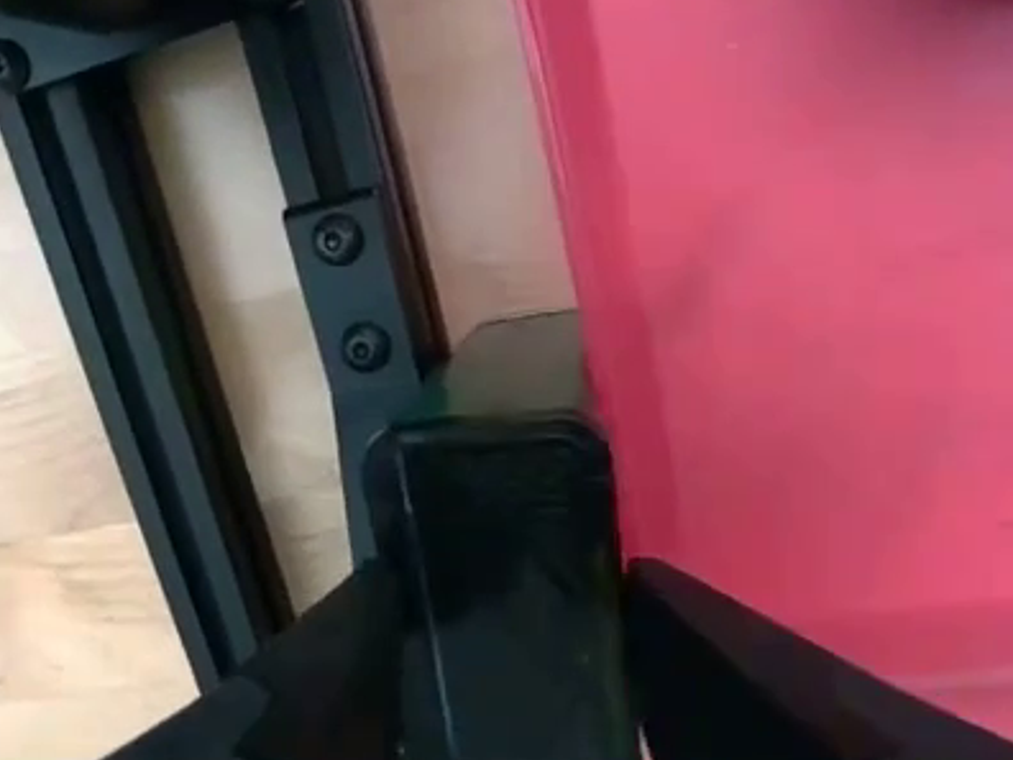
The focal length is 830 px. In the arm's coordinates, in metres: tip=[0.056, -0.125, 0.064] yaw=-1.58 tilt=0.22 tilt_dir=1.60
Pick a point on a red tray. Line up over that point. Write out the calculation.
Red tray: at (899, 172)
Spot straight below the gripper: (508, 593)
Error right in the image ~ 0.061 m
Error up in the image ~ 0.051 m
Image right, in the arm's axes = (cos(yaw), sin(yaw)) = (cos(-1.58), sin(-1.58)) = (-0.009, -1.000)
Image up, in the arm's axes = (-sin(yaw), cos(yaw)) = (1.000, -0.009)
Move = error right * image right + error up * image up = 0.061 * (-0.009, -1.000) + 0.051 * (1.000, -0.009) = (0.050, -0.061) m
Goal = tip + move = (0.056, -0.125) + (0.050, -0.061) = (0.106, -0.186) m
Distance to move = sqrt(0.050**2 + (-0.061)**2) = 0.079 m
Already lined up (within 0.02 m)? 0.079 >= 0.02, so no
